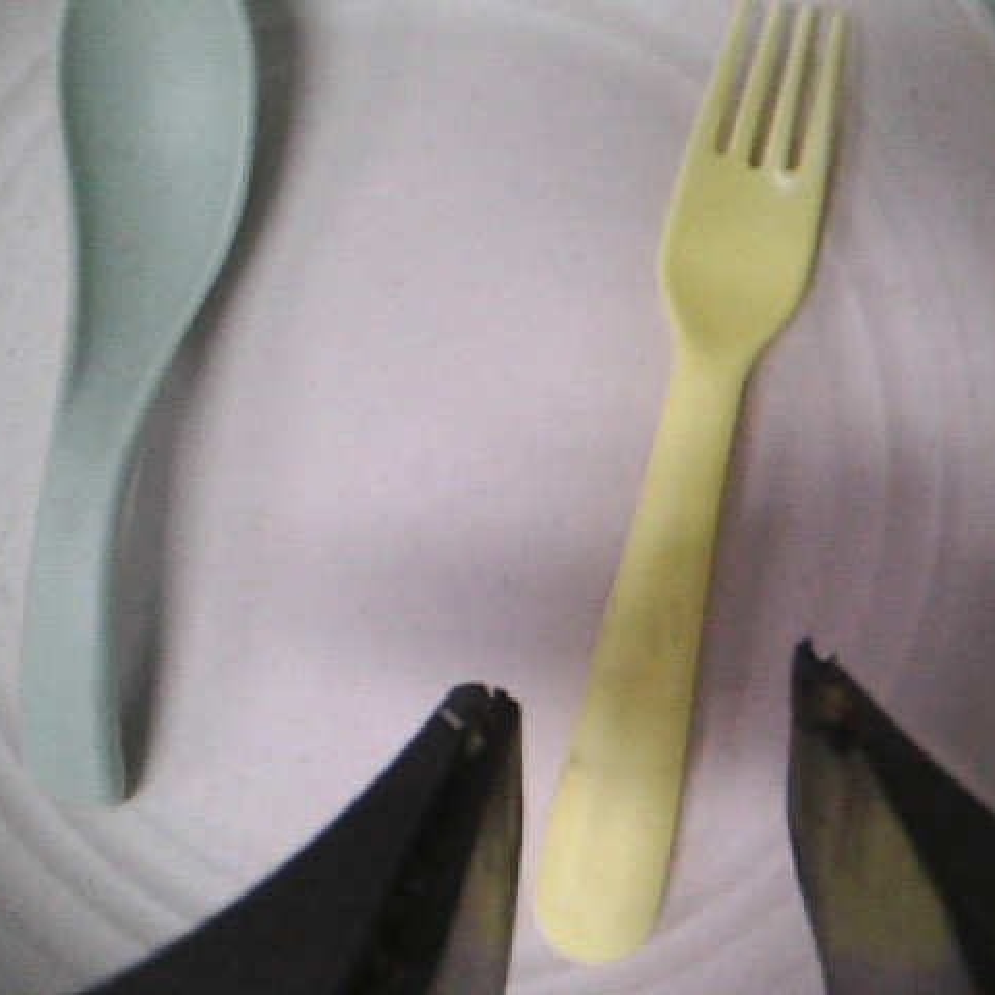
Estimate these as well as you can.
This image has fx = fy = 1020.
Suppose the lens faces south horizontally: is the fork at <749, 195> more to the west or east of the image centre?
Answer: West.
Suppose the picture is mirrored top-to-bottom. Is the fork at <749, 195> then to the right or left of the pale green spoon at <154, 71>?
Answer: Right.
